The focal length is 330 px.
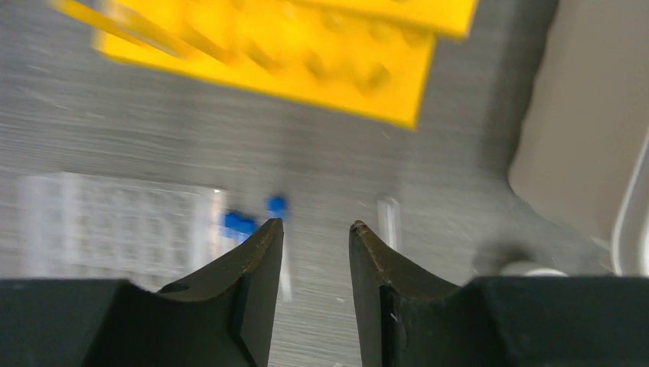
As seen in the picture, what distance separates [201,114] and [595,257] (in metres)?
0.308

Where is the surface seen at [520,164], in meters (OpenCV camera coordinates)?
(0.130, -0.015, 0.214)

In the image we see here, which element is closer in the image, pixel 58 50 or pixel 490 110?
pixel 490 110

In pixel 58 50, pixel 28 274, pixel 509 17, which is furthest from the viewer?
pixel 28 274

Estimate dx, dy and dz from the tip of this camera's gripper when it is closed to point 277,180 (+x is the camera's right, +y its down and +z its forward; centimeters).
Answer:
(-2.9, -2.3, 10.1)

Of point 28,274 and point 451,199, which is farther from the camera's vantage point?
point 28,274

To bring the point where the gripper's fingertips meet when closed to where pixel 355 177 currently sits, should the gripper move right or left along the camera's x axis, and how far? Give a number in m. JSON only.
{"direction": "right", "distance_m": 0.029}

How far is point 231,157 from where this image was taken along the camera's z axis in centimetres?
25.1

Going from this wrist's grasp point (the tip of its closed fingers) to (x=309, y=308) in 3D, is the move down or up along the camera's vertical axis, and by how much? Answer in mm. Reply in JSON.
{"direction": "down", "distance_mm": 78}

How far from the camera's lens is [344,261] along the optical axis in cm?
25.5

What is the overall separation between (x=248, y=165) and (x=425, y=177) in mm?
131

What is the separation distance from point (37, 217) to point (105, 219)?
0.063 metres

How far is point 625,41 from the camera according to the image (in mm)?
137

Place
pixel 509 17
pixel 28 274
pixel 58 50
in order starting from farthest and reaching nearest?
1. pixel 28 274
2. pixel 58 50
3. pixel 509 17

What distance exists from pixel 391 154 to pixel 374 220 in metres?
0.050

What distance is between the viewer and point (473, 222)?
0.242 metres

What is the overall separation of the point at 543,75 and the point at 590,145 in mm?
89

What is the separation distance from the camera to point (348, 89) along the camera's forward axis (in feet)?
0.734

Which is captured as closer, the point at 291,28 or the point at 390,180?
the point at 291,28

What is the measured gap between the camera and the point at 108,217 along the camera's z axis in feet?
0.868

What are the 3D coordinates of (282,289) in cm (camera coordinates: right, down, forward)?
(-3.0, 8.1, 26.2)

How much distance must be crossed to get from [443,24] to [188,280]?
0.140 metres

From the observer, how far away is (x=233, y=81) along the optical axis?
23.1cm

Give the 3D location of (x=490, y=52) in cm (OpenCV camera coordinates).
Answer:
(11.7, -9.3, 22.5)

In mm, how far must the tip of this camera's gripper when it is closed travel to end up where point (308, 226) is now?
105

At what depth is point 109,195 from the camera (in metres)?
0.262

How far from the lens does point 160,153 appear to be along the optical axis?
0.839ft
